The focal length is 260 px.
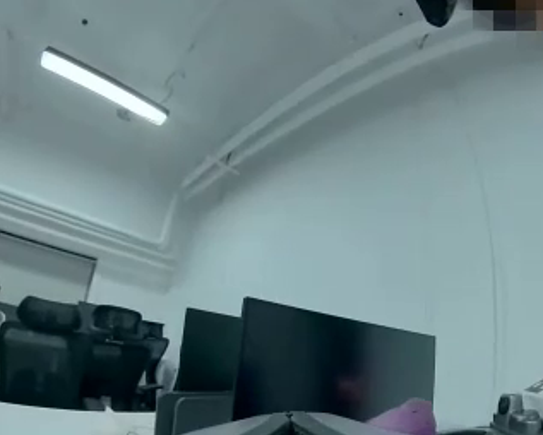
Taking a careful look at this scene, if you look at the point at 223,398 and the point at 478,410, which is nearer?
the point at 223,398

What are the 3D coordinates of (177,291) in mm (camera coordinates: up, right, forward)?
(-971, -1304, 3348)

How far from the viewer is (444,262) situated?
44.11 inches

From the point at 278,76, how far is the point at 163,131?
1554 mm

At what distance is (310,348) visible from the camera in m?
0.379

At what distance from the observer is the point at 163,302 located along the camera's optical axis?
341.2cm

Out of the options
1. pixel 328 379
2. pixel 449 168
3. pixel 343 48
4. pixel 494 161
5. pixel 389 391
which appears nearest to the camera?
pixel 328 379

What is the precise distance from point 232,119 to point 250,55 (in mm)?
794

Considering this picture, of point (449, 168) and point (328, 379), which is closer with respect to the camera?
point (328, 379)

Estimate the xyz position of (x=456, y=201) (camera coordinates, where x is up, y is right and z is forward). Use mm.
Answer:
(132, 965, 1208)

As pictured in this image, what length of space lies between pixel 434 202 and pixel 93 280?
12.027 feet

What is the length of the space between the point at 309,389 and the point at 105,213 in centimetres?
356.1

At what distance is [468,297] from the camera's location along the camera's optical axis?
961 millimetres

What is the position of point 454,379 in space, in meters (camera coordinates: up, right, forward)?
(-0.676, 0.821, 0.830)

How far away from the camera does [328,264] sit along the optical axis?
1.676 meters

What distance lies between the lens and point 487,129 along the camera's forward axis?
1.227 meters

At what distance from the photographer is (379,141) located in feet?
5.941

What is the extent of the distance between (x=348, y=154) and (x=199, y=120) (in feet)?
6.178

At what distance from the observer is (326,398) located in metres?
0.357

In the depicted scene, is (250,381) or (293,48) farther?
(293,48)

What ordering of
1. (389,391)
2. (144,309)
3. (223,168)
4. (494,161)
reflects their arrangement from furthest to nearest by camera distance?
(144,309) > (223,168) > (494,161) > (389,391)

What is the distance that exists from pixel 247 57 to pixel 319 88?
3.138ft

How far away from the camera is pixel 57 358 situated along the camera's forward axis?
106.0 centimetres
